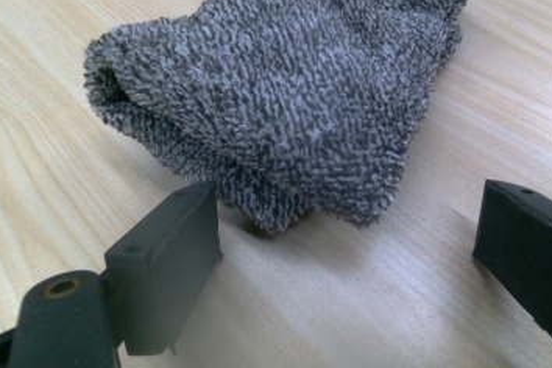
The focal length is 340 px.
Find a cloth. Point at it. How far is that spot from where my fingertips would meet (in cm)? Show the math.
Where the fingertips would meet: at (344, 200), depth ~ 11.2 cm
Cloth: at (284, 111), depth ~ 8.0 cm
Forward = object depth - fingertip depth = 8.0 - 11.2 = -3.2 cm
Right of the fingertips ~ -1.7 cm
Down from the fingertips ~ -2.3 cm
Distance = sqrt(forward**2 + right**2 + down**2) = sqrt((-3.2)**2 + (-1.7)**2 + (-2.3)**2) = 4.3 cm
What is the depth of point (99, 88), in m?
0.088
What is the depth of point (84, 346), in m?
0.045
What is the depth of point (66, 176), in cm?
11.6
